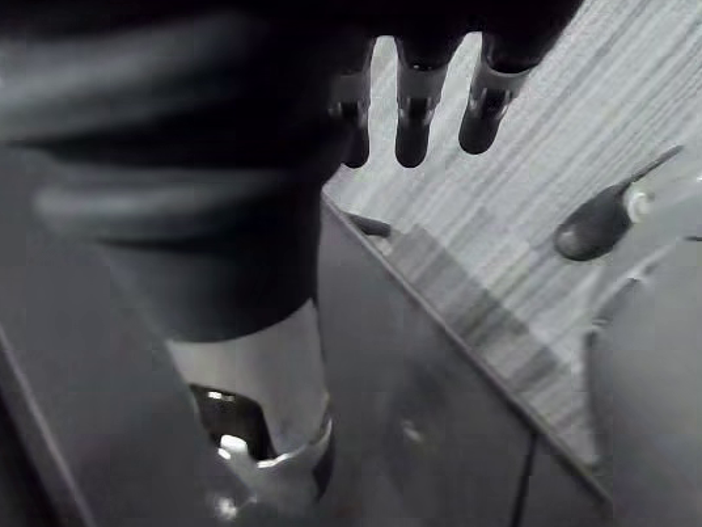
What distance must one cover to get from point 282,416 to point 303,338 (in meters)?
0.017

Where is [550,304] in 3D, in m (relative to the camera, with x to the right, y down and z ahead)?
(0.285, 0.059, 0.563)

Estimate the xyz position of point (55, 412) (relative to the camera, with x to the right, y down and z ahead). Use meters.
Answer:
(-0.091, 0.046, 0.121)

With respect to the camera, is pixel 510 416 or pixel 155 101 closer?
pixel 155 101

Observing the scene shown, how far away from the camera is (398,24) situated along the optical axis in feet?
0.220

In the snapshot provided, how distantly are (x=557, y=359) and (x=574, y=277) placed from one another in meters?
0.120

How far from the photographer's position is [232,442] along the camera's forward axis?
8.2 centimetres

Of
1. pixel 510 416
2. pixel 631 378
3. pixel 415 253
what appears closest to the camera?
pixel 631 378

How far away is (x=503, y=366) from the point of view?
23.86 inches

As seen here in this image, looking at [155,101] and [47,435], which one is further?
[47,435]

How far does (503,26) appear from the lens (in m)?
0.076

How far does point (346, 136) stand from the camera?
0.067m

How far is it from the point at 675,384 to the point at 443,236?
21.73 inches

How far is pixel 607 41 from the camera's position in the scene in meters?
0.513

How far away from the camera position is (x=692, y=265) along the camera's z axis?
0.404 feet

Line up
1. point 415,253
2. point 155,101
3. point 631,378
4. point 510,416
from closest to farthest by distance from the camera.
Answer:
point 155,101
point 631,378
point 510,416
point 415,253

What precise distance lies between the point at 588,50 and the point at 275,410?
0.640 metres

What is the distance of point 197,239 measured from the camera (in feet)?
0.199

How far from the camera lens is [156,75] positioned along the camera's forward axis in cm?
4.5

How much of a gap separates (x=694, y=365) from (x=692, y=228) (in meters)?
0.063

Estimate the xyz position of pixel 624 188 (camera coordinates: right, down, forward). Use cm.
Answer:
(34.5, -9.5, 49.6)

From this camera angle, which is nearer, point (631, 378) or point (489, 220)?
point (631, 378)

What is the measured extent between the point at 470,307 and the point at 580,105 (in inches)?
12.72
